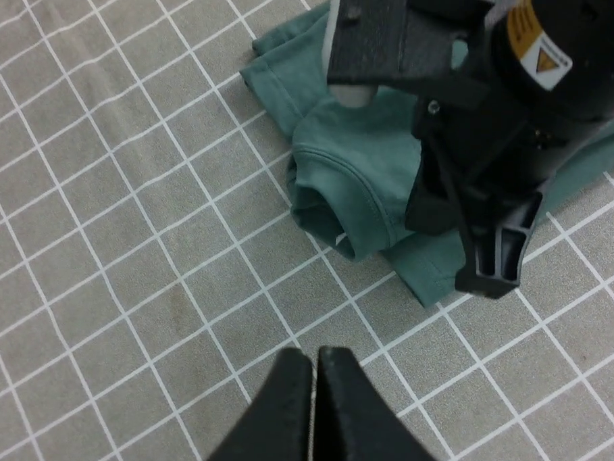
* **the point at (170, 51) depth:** 49.3 cm
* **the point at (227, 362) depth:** 42.0 cm
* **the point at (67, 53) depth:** 50.3 cm
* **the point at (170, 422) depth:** 41.4 cm
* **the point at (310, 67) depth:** 46.0 cm
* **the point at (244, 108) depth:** 47.0 cm
